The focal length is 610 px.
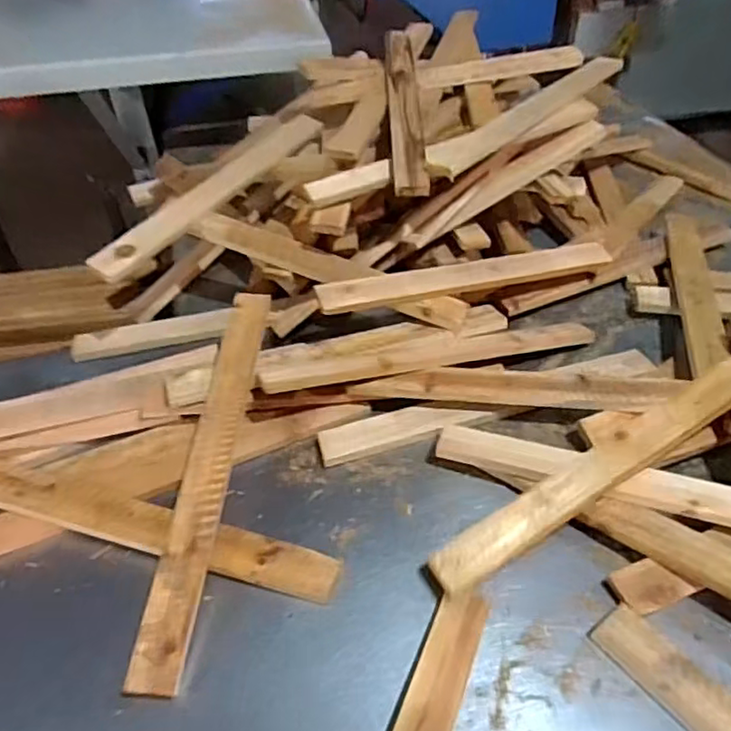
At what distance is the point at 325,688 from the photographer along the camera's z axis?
24.02 inches

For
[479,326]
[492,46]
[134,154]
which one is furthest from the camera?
[492,46]

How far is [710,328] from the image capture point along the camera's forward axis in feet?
2.948

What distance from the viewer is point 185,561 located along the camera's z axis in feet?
2.141

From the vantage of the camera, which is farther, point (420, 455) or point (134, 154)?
point (134, 154)

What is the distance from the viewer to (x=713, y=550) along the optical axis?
0.658 meters

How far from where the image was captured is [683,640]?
0.635m

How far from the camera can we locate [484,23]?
8.085 ft

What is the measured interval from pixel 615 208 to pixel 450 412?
2.324 feet

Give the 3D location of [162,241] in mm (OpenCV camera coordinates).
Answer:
(-304, -186, 915)

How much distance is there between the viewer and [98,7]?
1.841 metres

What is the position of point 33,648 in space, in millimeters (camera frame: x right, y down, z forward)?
(-344, 293, 633)

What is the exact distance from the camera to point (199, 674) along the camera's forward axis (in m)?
0.613

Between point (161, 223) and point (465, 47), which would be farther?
point (465, 47)

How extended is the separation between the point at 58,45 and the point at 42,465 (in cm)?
158.0

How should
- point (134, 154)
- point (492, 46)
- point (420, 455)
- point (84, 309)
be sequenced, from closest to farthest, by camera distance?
point (420, 455)
point (84, 309)
point (134, 154)
point (492, 46)

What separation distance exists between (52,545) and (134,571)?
113 millimetres

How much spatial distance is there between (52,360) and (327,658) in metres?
0.614

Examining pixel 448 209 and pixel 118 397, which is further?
pixel 448 209

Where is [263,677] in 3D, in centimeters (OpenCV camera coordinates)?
(-10.3, 31.5, 61.7)

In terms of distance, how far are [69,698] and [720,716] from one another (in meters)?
0.617

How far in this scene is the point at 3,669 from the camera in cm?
62.0

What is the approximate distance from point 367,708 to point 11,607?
402mm
